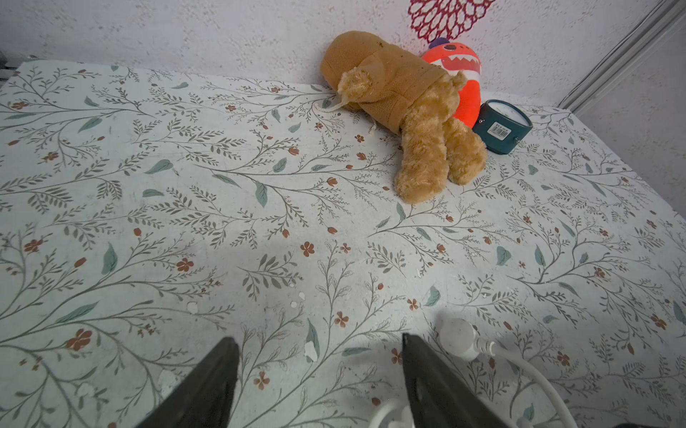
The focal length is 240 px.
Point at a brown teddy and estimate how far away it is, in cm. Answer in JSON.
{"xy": [403, 90], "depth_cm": 31.4}
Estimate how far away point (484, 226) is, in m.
0.33
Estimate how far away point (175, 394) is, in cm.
6.7
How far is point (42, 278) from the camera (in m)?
0.21
